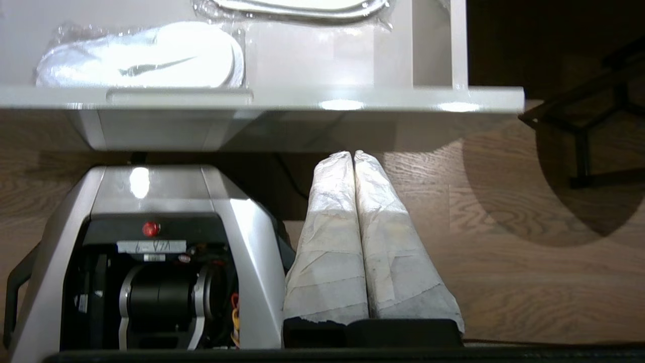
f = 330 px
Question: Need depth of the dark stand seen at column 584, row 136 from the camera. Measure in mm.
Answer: 800mm

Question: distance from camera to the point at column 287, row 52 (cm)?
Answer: 46.1cm

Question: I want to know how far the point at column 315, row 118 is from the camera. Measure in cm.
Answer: 28.1cm

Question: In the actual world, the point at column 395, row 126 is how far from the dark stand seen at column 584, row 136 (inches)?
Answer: 30.1in

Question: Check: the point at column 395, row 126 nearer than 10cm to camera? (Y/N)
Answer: N

